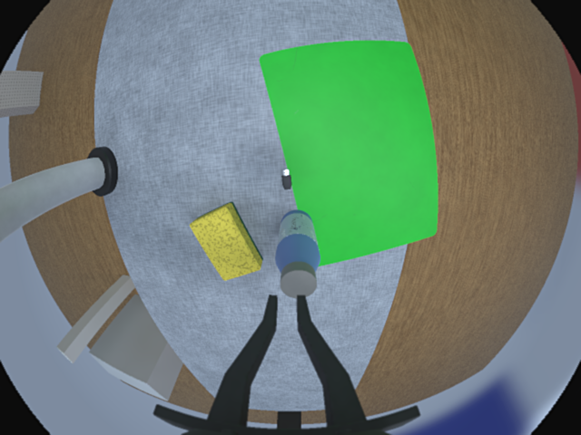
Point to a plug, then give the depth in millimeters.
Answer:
(286, 179), 251 millimeters

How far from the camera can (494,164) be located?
790mm

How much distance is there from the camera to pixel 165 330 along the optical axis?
38.4 cm

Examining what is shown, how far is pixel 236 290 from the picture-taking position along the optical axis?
32.1 centimetres

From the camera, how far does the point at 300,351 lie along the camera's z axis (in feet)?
1.257

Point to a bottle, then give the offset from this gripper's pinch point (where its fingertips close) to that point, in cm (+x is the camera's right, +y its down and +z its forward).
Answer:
[297,254], offset (0.8, -2.2, 4.9)

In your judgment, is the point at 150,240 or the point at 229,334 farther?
the point at 229,334

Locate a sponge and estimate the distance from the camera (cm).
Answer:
[227,242], 25.6 cm

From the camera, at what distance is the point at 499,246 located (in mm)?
994

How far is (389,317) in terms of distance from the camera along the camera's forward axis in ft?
3.890

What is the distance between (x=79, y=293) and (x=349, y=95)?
3.005 meters

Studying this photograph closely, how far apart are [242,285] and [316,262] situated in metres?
0.188

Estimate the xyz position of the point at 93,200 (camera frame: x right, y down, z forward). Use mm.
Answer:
(-1368, -117, 922)

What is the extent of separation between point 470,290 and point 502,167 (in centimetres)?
102.5

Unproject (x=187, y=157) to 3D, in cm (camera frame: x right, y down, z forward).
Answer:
(-14.3, -8.4, 24.6)

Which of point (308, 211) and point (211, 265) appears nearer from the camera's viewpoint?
point (308, 211)

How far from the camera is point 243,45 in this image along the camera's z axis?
7.58 inches

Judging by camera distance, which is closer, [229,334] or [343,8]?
[343,8]

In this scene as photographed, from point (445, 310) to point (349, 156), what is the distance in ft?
5.772

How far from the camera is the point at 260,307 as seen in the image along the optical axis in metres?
0.334
